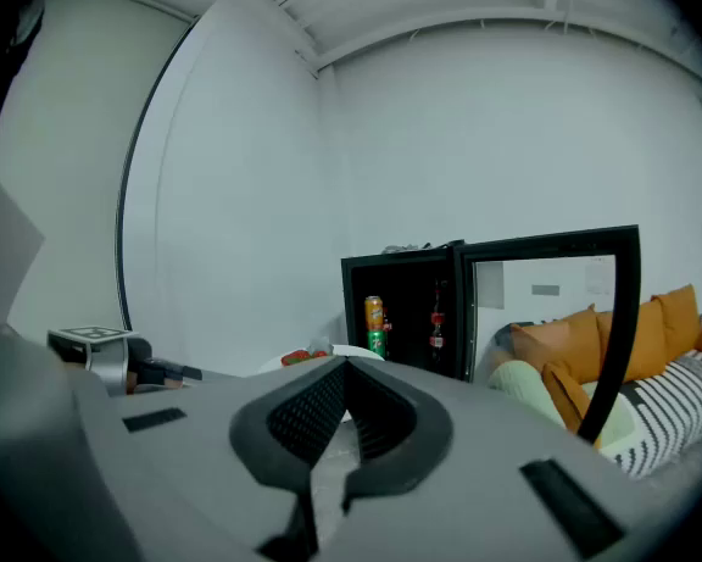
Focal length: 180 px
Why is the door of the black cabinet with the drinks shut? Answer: It isn't shut; the door of the black cabinet is standing open.
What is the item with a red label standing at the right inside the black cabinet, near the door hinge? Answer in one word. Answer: Bottle
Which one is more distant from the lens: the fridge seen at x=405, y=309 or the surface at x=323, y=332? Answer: The surface at x=323, y=332.
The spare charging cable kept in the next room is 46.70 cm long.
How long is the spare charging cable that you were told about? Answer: The spare charging cable is 46.70 cm long.
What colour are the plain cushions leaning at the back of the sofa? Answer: Orange-brown
